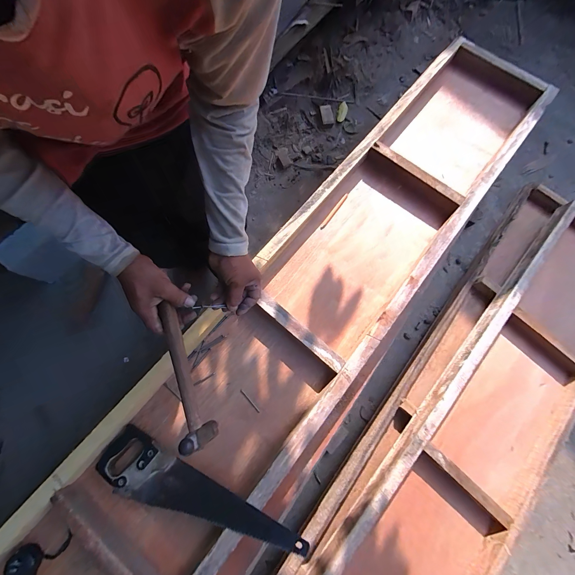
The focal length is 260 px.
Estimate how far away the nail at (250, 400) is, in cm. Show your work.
Edge pixels: (240, 389), (259, 412)
Real size ≈ 7.8 cm
Apparent size = √((259 - 240)² + (412 - 389)²) = 30 px
Distance = focal length · real size / apparent size = 260 · 7.8 / 30 = 67.6 cm
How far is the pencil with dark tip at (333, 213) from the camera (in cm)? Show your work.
Edge pixels: (347, 193), (320, 229)
Real size ≈ 14.5 cm
Apparent size = √((347 - 320)² + (229 - 193)²) = 45 px
Distance = focal length · real size / apparent size = 260 · 14.5 / 45 = 83.8 cm
